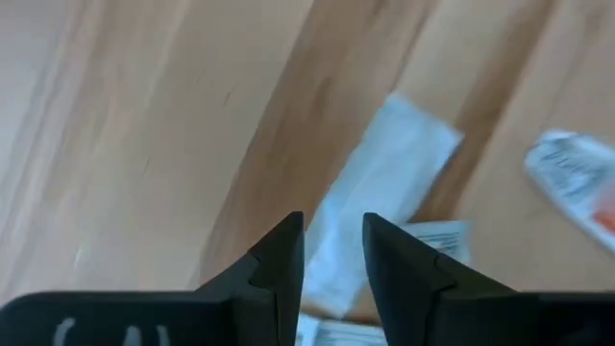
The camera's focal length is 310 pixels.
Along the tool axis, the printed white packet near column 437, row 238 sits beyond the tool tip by 0.5 inches.
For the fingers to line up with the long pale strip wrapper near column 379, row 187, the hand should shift 0.7 inches to the right.
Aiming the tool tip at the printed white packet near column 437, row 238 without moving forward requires 1.6 inches to the right and 0.4 inches down.
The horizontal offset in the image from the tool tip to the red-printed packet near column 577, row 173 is 3.8 inches to the right.
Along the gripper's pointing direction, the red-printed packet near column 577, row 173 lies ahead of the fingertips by 0.8 inches.
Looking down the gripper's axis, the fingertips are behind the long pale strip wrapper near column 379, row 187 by 0.7 inches.
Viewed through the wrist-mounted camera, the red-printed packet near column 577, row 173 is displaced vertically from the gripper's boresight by 0.5 inches up.
